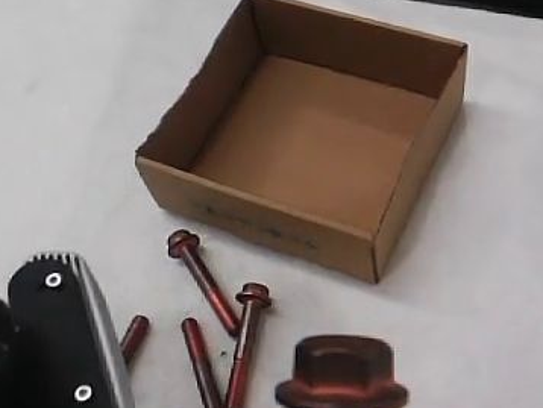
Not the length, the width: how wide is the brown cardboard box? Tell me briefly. Somewhere near 16 cm.
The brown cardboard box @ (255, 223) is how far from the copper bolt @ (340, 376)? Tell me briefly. Just about 32 cm.
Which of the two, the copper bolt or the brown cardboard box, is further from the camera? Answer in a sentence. That would be the brown cardboard box.
